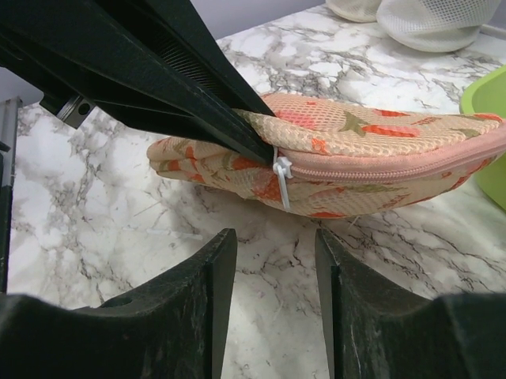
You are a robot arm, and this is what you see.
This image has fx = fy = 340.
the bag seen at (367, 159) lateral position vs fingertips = right by 3 cm
